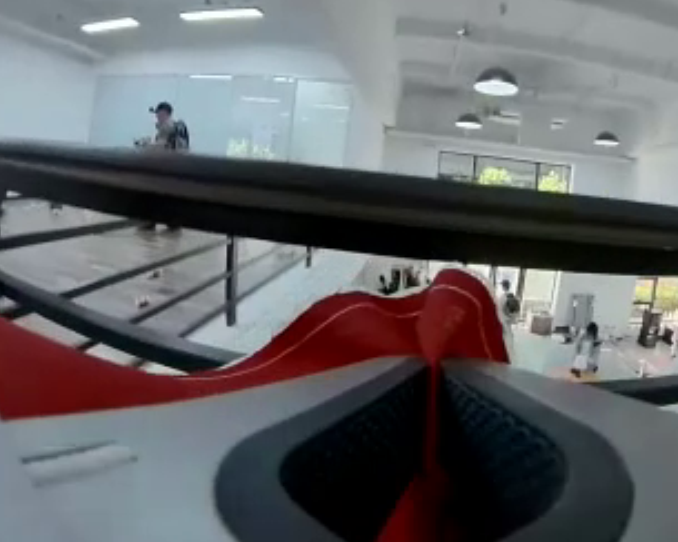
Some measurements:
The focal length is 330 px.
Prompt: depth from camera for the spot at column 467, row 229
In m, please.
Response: 0.285m

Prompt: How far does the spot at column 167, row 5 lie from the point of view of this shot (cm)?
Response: 472.7cm

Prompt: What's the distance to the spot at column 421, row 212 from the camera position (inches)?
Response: 11.4in

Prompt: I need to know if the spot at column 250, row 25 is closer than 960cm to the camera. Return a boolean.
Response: true

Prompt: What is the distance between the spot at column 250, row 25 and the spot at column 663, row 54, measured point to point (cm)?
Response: 679.1cm

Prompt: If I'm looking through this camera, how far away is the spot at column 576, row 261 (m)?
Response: 0.277m

